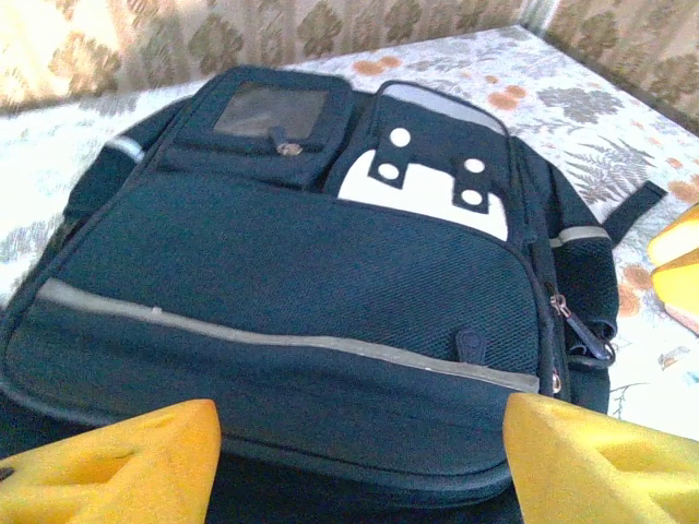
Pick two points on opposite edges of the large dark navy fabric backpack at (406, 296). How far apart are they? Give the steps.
True size ≈ 36.7 cm
Opposite edges: (67, 207), (612, 350)
Size in the image = √((612 − 67)² + (350 − 207)²) = 563 px
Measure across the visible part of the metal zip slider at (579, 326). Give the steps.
True size ≈ 5.2 cm
Opposite edges: (551, 297), (613, 361)
Size in the image = √((613 − 551)² + (361 − 297)²) = 89 px
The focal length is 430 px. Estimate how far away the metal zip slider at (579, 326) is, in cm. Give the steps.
Depth = focal length × true size / size in the image = 430 × 5.2 / 89 = 25.1 cm
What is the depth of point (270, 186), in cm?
25.6
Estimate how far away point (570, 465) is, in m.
0.066
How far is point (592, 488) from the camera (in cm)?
6.1
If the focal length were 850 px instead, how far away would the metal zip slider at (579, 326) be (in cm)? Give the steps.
Depth = focal length × true size / size in the image = 850 × 5.2 / 89 = 49.7 cm
